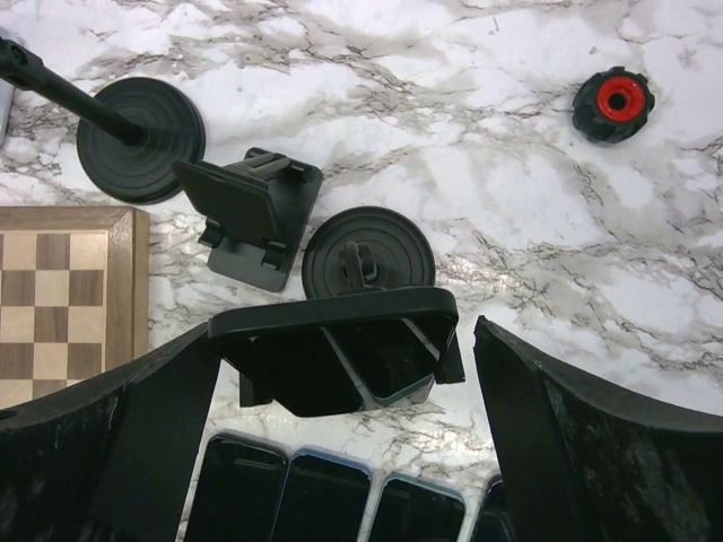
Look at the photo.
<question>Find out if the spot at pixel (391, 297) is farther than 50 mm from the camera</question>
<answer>Yep.</answer>
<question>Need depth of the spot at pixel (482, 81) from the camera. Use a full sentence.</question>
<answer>The photo places the spot at pixel (482, 81) at a depth of 385 mm.</answer>
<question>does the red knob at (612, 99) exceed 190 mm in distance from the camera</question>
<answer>Yep.</answer>
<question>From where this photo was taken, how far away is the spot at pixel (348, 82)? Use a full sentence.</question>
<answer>Relative to the camera, the spot at pixel (348, 82) sits at a depth of 391 mm.</answer>
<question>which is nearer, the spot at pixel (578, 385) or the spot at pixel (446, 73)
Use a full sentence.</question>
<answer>Between the spot at pixel (446, 73) and the spot at pixel (578, 385), the nearer to the camera turns out to be the spot at pixel (578, 385).</answer>
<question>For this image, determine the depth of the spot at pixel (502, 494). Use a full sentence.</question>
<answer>The spot at pixel (502, 494) appears at a camera distance of 364 mm.</answer>
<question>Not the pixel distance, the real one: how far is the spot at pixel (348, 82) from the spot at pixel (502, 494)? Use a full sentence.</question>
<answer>The spot at pixel (348, 82) and the spot at pixel (502, 494) sit about 375 mm from each other.</answer>
